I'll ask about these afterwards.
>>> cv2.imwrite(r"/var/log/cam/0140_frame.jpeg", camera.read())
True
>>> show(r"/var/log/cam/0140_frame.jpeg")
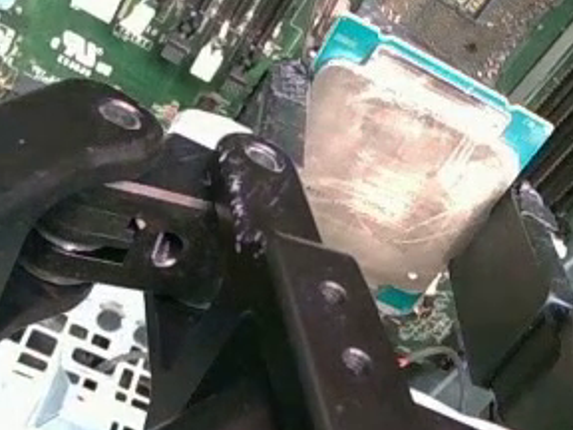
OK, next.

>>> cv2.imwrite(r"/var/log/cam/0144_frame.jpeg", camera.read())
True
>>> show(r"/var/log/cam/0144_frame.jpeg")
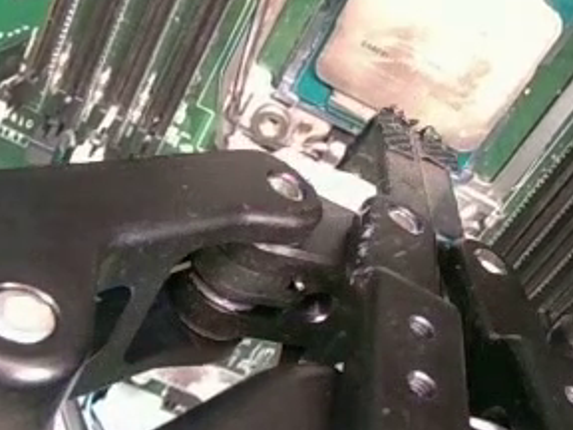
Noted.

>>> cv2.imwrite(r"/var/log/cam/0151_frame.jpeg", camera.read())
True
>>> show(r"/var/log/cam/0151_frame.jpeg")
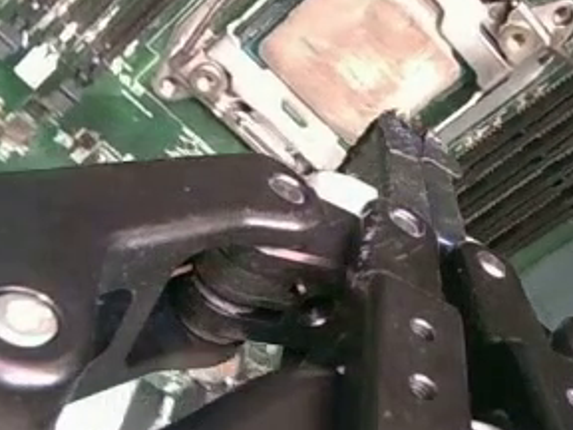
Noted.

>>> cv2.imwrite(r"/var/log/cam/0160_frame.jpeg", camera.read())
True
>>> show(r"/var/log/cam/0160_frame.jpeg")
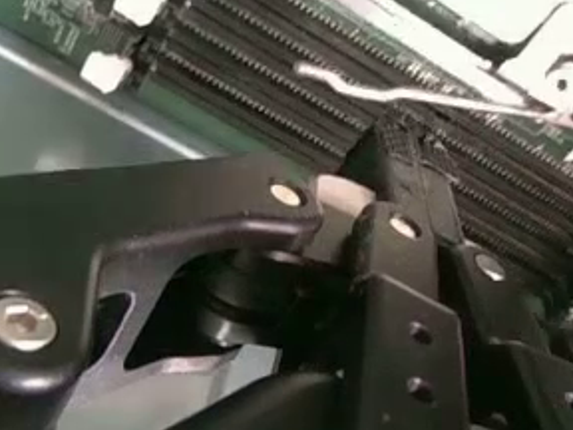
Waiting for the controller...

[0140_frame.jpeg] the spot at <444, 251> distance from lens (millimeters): 153
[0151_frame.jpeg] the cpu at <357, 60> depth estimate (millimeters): 208
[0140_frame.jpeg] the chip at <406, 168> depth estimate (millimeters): 144
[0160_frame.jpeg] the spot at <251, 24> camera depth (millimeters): 191
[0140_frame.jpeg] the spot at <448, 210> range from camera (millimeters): 148
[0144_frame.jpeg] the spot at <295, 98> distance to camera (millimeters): 182
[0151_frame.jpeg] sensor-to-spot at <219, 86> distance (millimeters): 217
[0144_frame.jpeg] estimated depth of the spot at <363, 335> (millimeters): 86
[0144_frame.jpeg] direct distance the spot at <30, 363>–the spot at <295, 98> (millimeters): 124
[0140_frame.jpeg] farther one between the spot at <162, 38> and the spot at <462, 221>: spot at <162, 38>
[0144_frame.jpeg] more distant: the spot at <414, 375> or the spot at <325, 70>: spot at <325, 70>
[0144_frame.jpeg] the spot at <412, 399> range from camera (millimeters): 78
